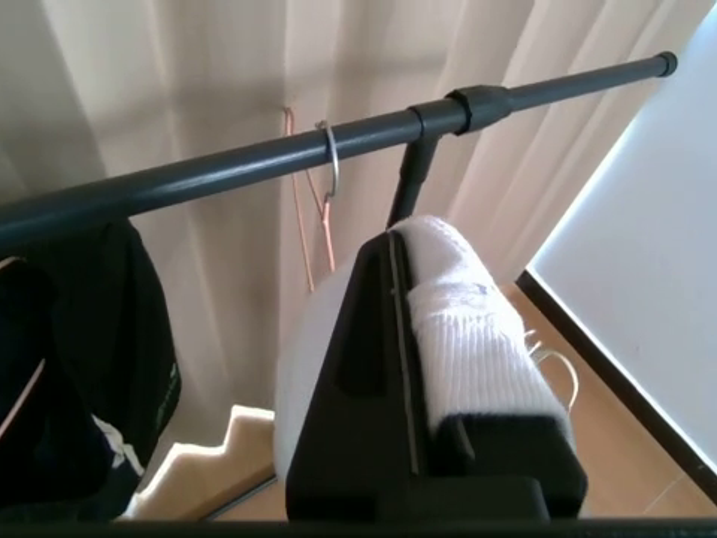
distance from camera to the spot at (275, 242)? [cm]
The camera sees the spot at (275, 242) at a depth of 76.9 centimeters.
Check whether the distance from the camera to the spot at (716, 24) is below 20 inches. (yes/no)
No.
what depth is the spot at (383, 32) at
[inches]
The camera sees the spot at (383, 32) at a depth of 24.0 inches.
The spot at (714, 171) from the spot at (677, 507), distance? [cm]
The direct distance between the spot at (714, 171) and the spot at (677, 507) works out to 97.4 centimeters.
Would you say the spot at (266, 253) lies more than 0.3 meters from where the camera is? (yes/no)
Yes.
